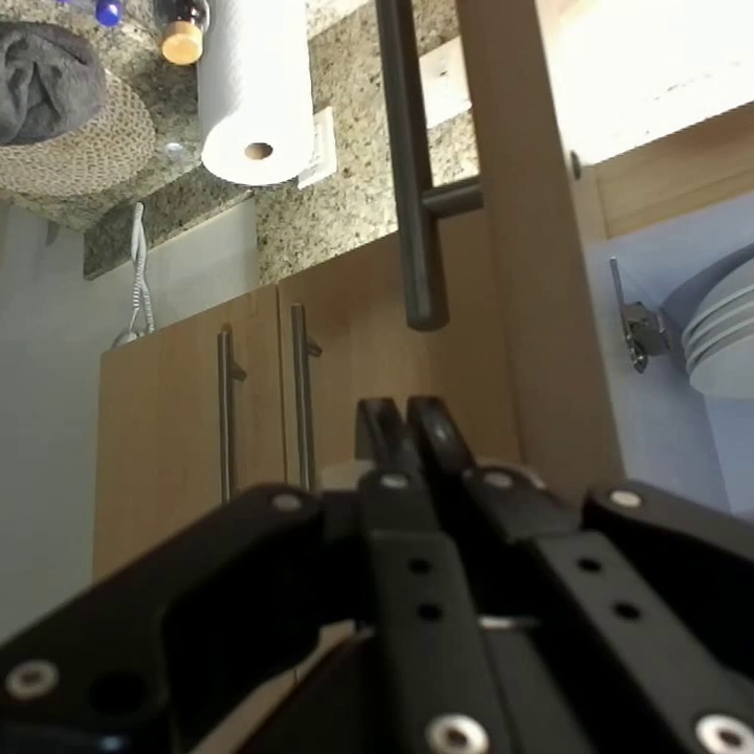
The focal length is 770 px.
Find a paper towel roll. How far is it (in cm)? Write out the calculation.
Location: (253, 80)
Edge pixels: (199, 94), (311, 90)
Span in the image = √((311 − 199)² + (94 − 90)²) = 112 px
Physical span ≈ 14.9 cm
Depth = focal length × physical span ÷ span in the image = 770 × 14.9 ÷ 112 = 102.4 cm
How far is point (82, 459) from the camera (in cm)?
144.1
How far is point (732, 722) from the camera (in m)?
0.070
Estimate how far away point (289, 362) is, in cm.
69.5
